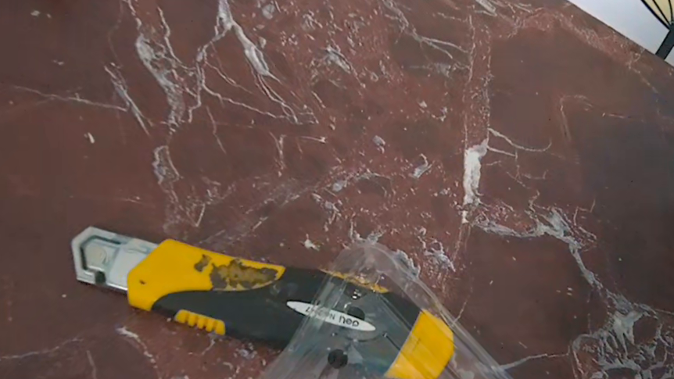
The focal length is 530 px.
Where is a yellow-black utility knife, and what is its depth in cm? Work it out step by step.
Location: (224, 294)
Edges: (73, 253), (454, 348)
Size in the image = sqrt((454 - 73)^2 + (348 - 253)^2) = 393 px
Actual size: about 15.8 cm
Depth = focal length * actual size / size in the image = 530 * 15.8 / 393 = 21.3 cm
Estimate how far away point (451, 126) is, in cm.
29.9
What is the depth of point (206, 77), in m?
0.251
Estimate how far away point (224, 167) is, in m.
0.241
